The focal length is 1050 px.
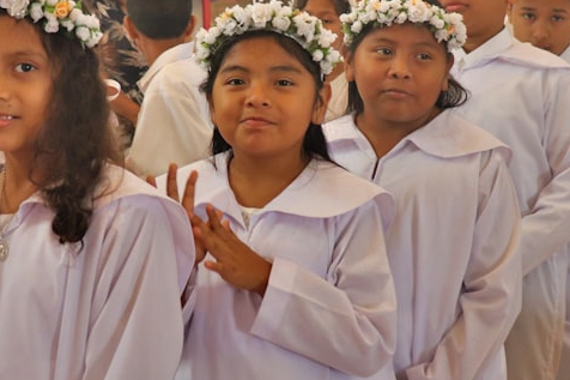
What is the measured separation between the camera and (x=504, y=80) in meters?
3.23

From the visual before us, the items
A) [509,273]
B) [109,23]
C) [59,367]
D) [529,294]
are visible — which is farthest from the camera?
[109,23]

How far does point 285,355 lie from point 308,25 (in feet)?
2.26

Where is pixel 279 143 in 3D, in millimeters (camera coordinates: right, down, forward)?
(-11, -96, 2159)

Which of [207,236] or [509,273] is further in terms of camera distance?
[509,273]

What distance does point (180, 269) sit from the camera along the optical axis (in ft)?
6.59

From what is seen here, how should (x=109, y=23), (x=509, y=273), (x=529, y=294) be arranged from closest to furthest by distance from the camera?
(x=509, y=273) < (x=529, y=294) < (x=109, y=23)

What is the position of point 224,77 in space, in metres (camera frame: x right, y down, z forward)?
(-0.13, -0.24, 2.23)

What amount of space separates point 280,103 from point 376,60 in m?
0.50

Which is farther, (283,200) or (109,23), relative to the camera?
(109,23)

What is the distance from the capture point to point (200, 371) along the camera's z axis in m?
2.17

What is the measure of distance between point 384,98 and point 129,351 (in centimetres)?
103

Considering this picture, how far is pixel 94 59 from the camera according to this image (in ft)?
6.76

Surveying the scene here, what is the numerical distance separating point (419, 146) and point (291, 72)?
0.52 meters

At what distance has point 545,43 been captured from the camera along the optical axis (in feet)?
12.0

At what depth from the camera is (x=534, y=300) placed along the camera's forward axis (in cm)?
315

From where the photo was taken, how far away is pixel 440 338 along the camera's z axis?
8.51 feet

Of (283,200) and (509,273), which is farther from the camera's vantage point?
(509,273)

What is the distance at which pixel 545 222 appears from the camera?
10.0ft

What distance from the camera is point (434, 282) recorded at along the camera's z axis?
258cm

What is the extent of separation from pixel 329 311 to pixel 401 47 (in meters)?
0.79

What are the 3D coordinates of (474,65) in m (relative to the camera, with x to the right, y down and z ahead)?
(0.59, -0.39, 3.28)

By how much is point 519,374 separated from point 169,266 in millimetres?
1599
